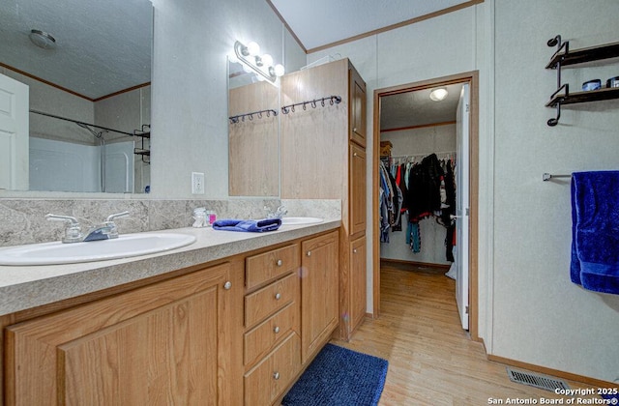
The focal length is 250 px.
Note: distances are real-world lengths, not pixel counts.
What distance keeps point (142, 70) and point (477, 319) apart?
2563mm

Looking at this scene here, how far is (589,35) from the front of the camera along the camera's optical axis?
55.0 inches

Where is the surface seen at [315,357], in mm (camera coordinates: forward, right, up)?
(1674, 42, -1021)

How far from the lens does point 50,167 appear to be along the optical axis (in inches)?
35.1

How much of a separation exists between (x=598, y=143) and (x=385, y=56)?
1.53 meters

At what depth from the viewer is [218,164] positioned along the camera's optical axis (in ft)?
5.06

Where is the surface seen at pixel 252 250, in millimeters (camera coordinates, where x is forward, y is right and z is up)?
(982, -220, -186)

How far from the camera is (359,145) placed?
6.58ft

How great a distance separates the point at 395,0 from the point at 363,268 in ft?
6.82

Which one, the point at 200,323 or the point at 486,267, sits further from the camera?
the point at 486,267

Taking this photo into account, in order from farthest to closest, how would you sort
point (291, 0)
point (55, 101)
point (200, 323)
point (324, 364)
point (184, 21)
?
point (291, 0) > point (324, 364) > point (184, 21) > point (55, 101) > point (200, 323)

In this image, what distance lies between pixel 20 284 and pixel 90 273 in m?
0.10

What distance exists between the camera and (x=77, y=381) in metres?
0.51

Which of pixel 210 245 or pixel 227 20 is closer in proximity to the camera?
pixel 210 245

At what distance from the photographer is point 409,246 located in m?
3.96

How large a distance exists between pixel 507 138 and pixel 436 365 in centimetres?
148

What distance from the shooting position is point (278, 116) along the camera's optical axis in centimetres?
207

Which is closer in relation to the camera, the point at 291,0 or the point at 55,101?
the point at 55,101

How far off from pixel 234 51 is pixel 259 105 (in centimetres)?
38

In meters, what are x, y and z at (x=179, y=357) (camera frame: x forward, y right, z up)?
(0.71, -0.37, -0.43)

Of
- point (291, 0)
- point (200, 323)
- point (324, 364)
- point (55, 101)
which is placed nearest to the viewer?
point (200, 323)

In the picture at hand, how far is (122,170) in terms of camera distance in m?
1.09

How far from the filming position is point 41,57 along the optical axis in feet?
2.91
